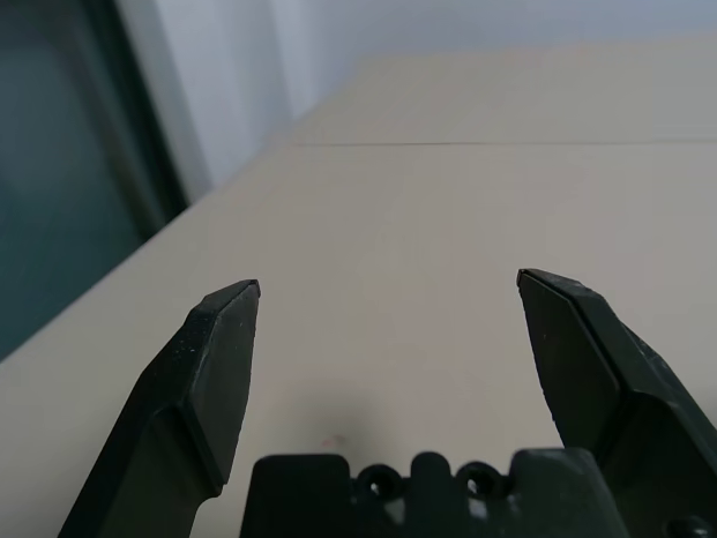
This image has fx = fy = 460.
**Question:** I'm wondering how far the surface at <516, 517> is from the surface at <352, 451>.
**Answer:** 15.5 cm

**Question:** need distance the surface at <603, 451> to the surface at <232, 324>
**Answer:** 8.0 cm

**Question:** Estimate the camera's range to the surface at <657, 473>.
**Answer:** 7.4 cm

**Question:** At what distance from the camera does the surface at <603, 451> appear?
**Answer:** 8.3 cm

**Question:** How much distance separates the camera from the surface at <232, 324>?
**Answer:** 10.5 cm

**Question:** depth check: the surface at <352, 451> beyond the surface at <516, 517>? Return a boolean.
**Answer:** true

